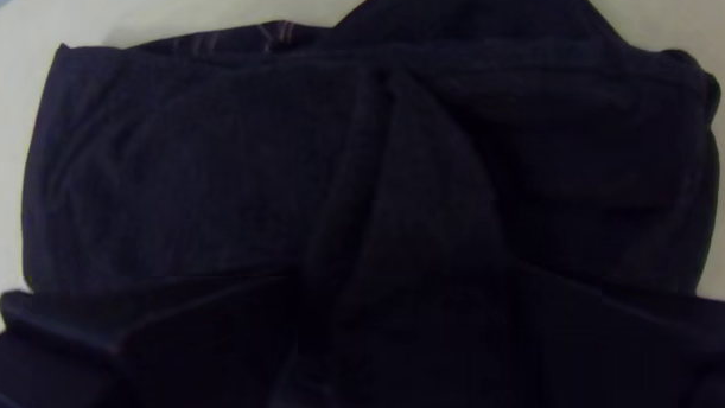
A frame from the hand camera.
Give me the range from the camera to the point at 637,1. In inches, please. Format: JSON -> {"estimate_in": 5.8}
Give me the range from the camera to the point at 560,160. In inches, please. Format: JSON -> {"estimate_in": 4.4}
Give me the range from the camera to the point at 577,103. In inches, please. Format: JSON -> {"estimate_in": 4.0}
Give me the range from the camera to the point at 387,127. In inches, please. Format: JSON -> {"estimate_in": 4.3}
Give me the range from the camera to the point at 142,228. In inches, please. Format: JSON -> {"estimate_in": 5.6}
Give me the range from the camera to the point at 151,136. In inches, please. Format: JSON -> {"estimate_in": 5.7}
